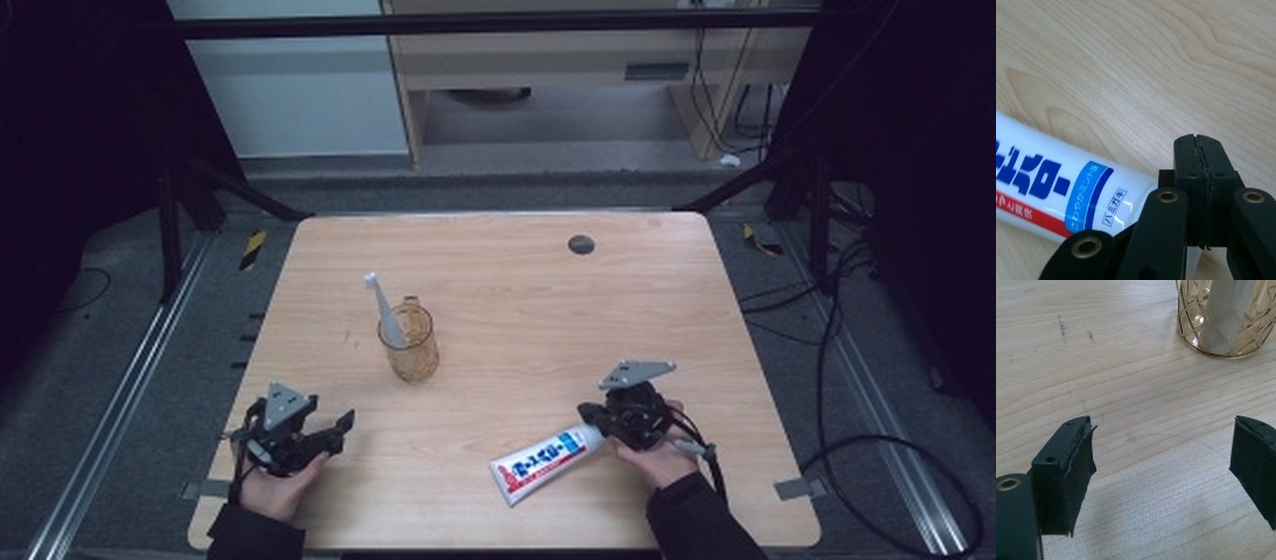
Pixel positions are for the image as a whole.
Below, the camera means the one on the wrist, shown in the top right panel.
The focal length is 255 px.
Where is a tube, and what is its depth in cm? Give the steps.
Pixel: (1037, 177)
Edge pixels: (1027, 230), (1064, 143)
Span in pixels = sqrt((1064 - 1027)^2 + (230 - 143)^2) = 95 px
True span ≈ 4.7 cm
Distance from the camera = focal length * true span / span in pixels = 255 * 4.7 / 95 = 12.6 cm
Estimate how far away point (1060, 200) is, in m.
0.120
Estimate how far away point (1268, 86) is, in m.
0.161
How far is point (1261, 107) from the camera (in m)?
0.155
